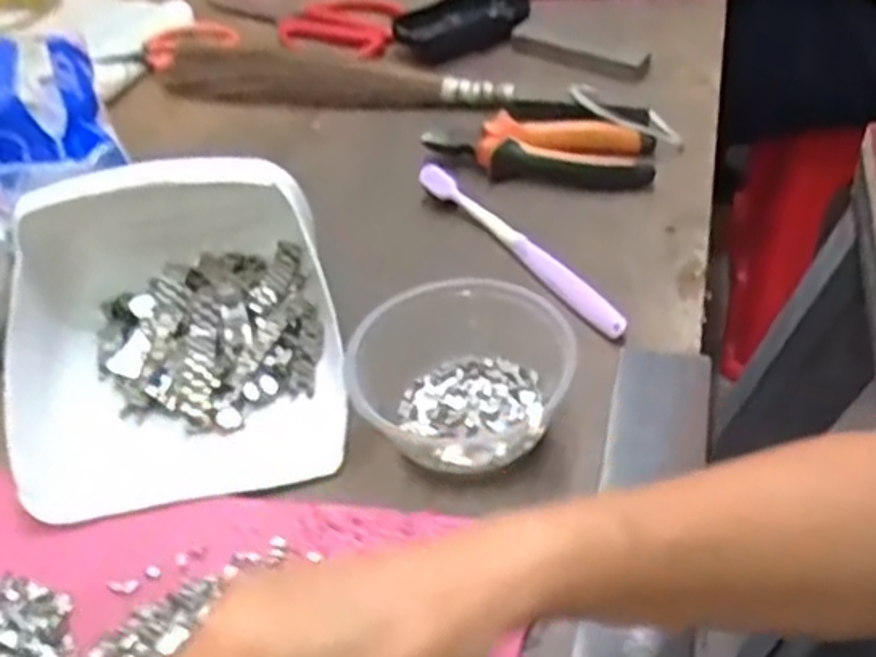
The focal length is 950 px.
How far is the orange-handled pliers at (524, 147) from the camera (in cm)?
63.4
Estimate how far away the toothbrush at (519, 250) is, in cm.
57.2
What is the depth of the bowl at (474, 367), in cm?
47.1
